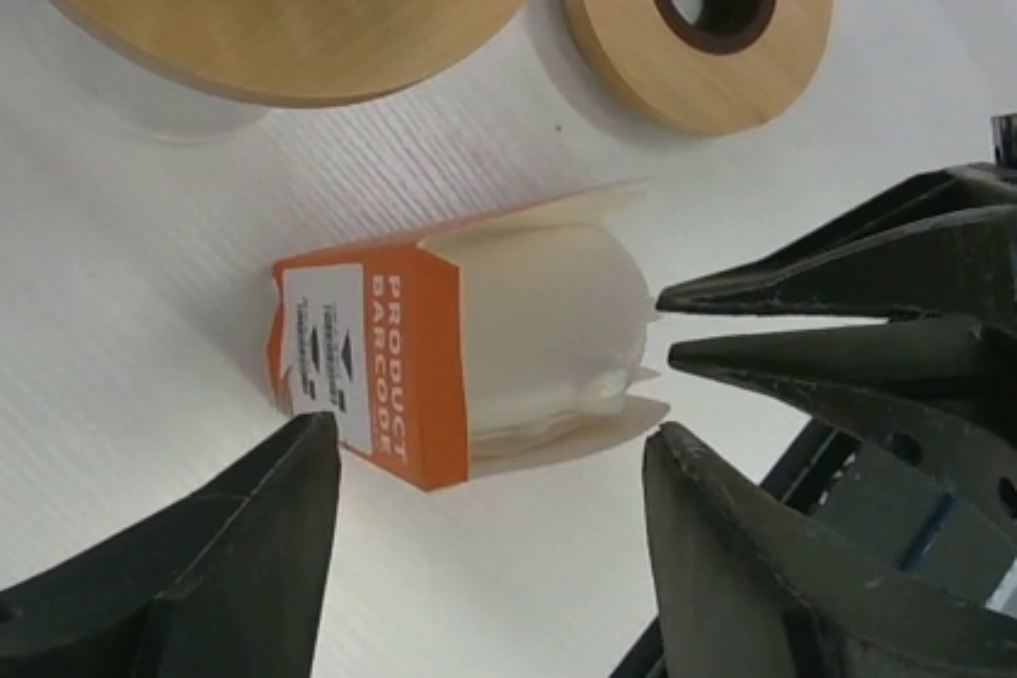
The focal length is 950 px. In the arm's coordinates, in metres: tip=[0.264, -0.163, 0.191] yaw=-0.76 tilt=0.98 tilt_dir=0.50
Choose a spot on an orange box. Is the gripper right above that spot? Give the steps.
Orange box: pixel (383, 362)
Going straight down, the gripper lands at: (355, 420)
Offset right in the image ≈ 0.003 m
Offset up in the image ≈ 0.013 m
Image right, in the arm's axes = (cos(yaw), sin(yaw)) = (cos(-0.76), sin(-0.76)) = (0.725, -0.689)
Image up, in the arm's axes = (-sin(yaw), cos(yaw)) = (0.689, 0.725)
Move = offset right · image right + offset up · image up = 0.003 · (0.725, -0.689) + 0.013 · (0.689, 0.725) = (0.011, 0.007) m
Goal = tip + move = (0.264, -0.163) + (0.011, 0.007) = (0.275, -0.156) m
Length of the move = √(0.011² + 0.007²) = 0.013 m
Lined up (within 0.02 m)? 0.013 < 0.02, so yes
